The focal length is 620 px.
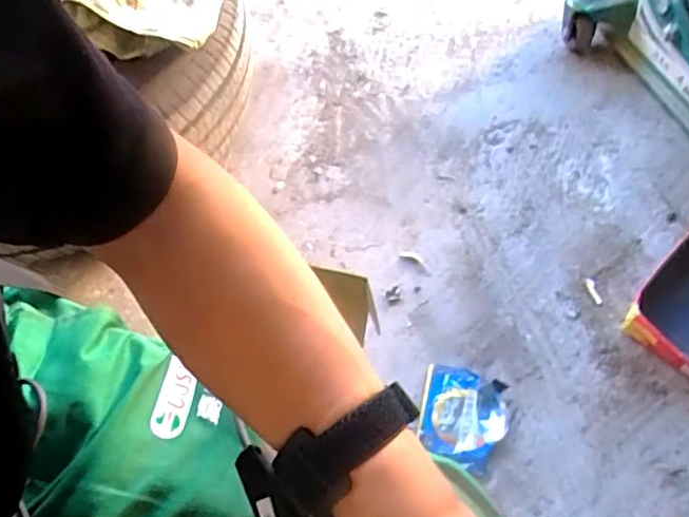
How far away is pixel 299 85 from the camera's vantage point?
1.014 m

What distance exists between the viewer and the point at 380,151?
37.08 inches

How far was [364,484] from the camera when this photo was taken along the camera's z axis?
10.56 inches

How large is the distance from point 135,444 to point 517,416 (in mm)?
470

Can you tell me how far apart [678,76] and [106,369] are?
0.923 metres

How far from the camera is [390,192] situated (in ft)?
2.931

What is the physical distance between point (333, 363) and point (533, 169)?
2.364ft

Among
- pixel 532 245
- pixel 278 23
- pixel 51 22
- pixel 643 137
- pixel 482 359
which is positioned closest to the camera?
pixel 51 22

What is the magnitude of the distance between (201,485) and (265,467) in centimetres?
10.2

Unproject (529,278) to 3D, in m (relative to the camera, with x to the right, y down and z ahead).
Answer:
(0.244, 0.027, 0.819)

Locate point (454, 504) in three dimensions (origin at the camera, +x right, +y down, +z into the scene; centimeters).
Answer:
(5.1, 11.5, 28.3)

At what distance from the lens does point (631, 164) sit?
0.919 meters

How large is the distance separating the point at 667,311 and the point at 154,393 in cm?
65.5

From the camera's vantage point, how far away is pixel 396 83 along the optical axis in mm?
1013

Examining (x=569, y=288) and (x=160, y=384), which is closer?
(x=160, y=384)

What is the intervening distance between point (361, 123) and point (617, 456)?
0.583 metres

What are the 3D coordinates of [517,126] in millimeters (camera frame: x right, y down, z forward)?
(266, -202, 959)

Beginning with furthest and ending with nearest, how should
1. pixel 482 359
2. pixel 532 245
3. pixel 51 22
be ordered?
pixel 532 245, pixel 482 359, pixel 51 22

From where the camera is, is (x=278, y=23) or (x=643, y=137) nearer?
(x=643, y=137)

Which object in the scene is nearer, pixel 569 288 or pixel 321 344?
pixel 321 344

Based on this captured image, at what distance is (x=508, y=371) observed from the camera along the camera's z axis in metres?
0.743

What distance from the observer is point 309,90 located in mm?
1006

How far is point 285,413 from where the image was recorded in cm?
28.2
